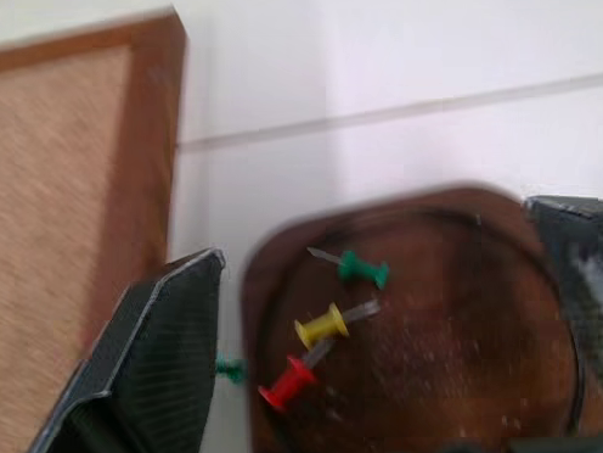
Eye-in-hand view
**what is distance of the dark brown tray at pixel column 473, row 333 to the camera**
The depth is 14.1 cm.

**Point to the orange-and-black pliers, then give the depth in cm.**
No orange-and-black pliers in view, so I can't say.

**What's the distance from my viewpoint to the spot at column 508, row 311?**
Looks like 14.2 cm.

**Estimate the distance from the camera to the spot at column 147, row 82.**
The spot at column 147, row 82 sits about 20.1 cm away.

**Tell me the distance between the camera and the green pushpin at pixel column 361, row 268.**
Its depth is about 15.4 cm.

